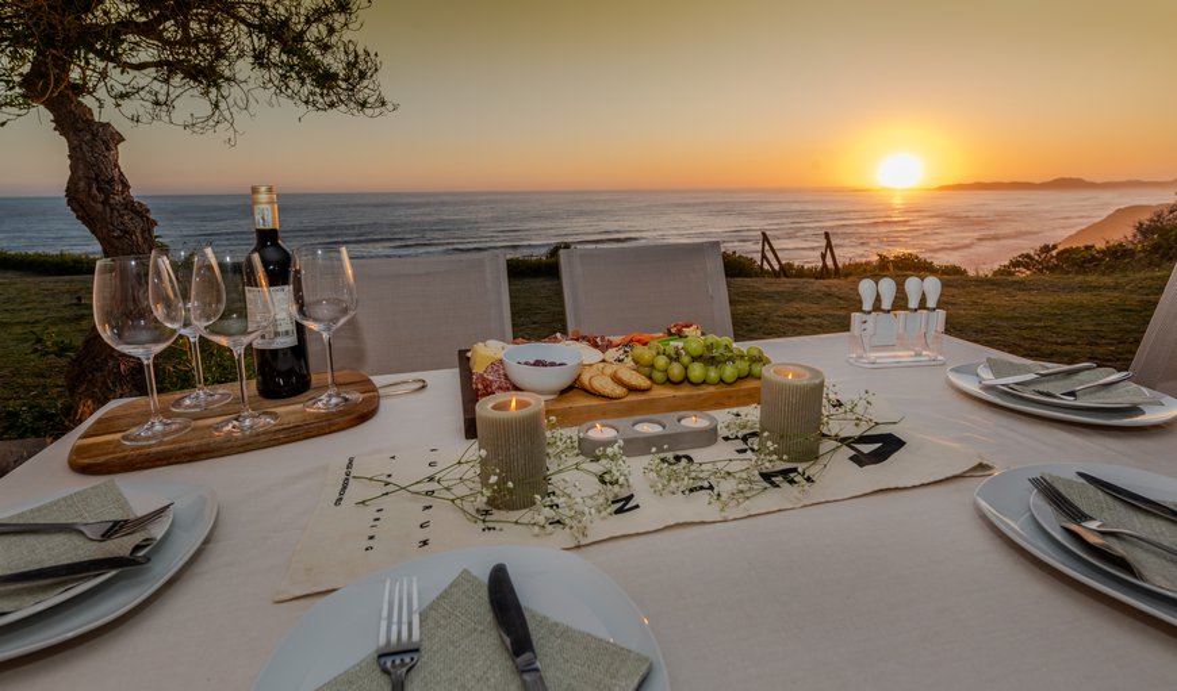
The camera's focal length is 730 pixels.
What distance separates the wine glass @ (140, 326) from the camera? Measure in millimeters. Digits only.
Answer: 888
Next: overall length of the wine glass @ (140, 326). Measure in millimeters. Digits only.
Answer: 224
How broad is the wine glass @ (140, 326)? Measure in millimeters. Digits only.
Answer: 103
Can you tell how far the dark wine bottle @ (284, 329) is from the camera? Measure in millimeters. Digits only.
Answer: 1039
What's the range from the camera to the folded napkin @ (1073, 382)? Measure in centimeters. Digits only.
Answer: 101.2
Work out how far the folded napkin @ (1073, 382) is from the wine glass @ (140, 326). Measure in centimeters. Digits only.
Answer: 122.4
